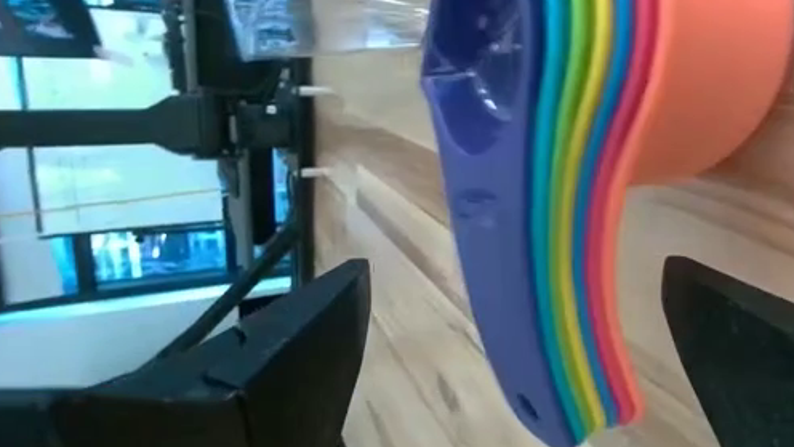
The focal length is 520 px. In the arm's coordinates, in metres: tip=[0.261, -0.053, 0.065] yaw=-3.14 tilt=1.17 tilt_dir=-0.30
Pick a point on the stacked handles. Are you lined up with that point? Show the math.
Stacked handles: at (551, 319)
Going straight down, the gripper lands at: (558, 274)
Offset right in the picture ≈ -0.002 m
Offset up in the picture ≈ -0.011 m
Picture right, in the arm's axes = (cos(yaw), sin(yaw)) = (cos(-3.14), sin(-3.14)) = (-1.000, -0.002)
Picture up, in the arm's axes = (-sin(yaw), cos(yaw)) = (0.002, -1.000)
Move = offset right × picture right + offset up × picture up = -0.002 × (-1.000, -0.002) + (-0.011) × (0.002, -1.000) = (0.002, 0.011) m
New position = tip + move = (0.261, -0.053) + (0.002, 0.011) = (0.263, -0.042) m
Distance to move = √(0.002² + 0.011²) = 0.011 m
Lined up (within 0.02 m)? 0.011 < 0.02, so yes
